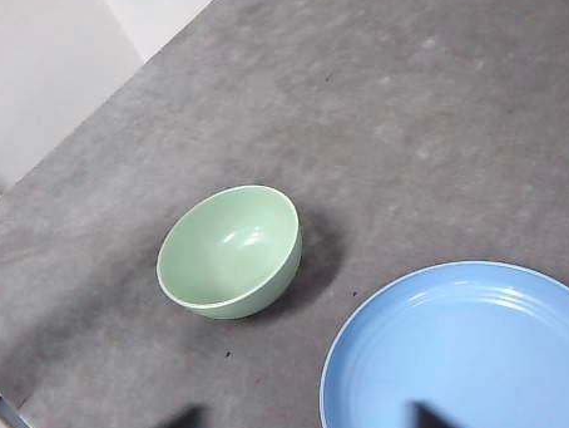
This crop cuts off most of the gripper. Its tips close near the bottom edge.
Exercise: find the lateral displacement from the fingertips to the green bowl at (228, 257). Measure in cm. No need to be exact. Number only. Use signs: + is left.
8
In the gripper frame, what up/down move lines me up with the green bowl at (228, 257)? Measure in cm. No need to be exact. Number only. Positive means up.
-11
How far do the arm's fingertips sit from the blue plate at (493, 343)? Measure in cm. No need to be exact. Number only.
32
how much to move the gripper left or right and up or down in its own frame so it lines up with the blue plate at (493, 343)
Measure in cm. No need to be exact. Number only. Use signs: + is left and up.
-14, -12
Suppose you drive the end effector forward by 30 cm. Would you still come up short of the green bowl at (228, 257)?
yep
